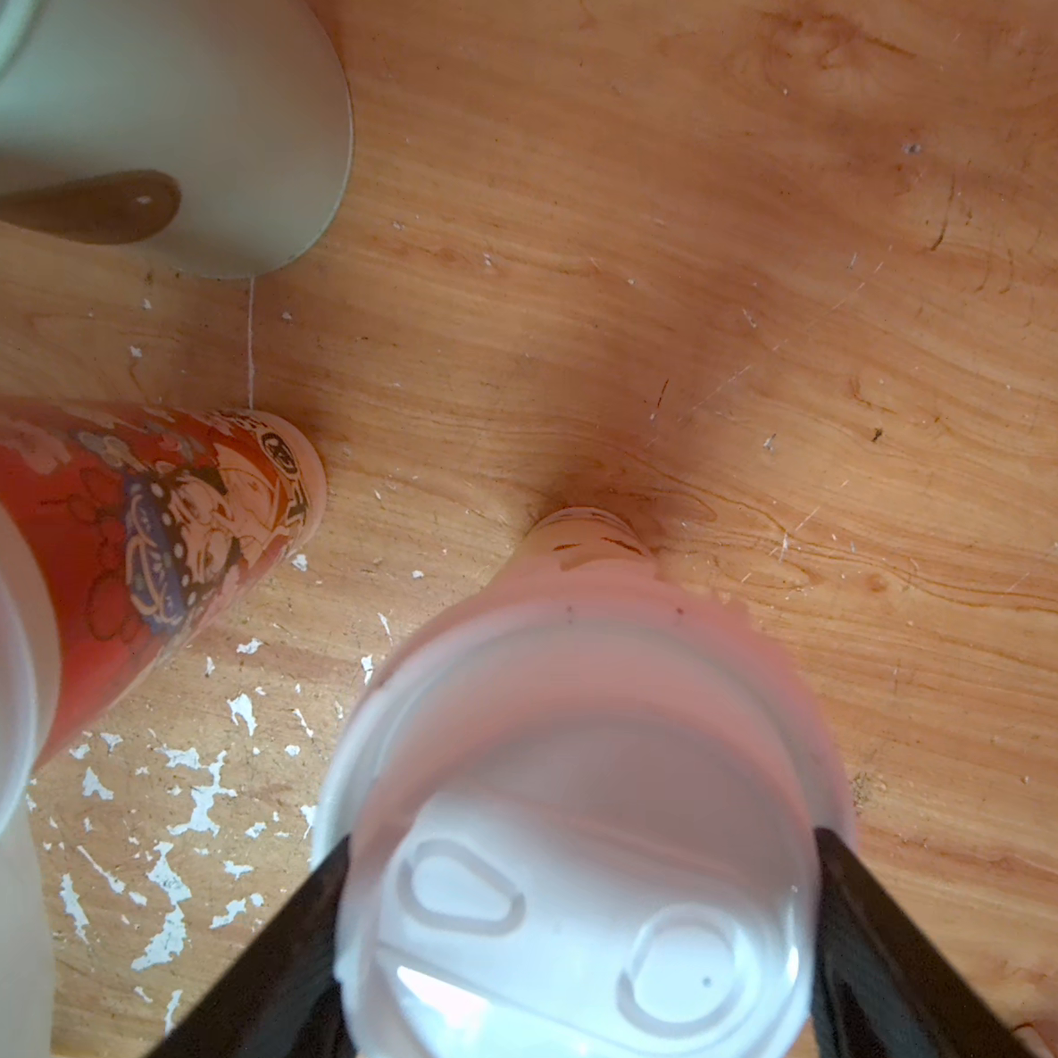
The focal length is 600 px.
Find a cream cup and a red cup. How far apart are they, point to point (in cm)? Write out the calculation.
Cream cup: pixel (565, 862), depth: about 8.4 cm
Red cup: pixel (170, 520), depth: about 14.7 cm
Difference across the image: about 10.9 cm
Depth difference = 14.7 - 8.4 = 6.3 cm
Distance = sqrt(difference across the image^2 + depth difference^2) = sqrt(10.9^2 + 6.3^2) = 12.6 cm
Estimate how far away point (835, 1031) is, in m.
0.08
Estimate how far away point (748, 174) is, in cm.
23.9
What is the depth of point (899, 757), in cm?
29.2
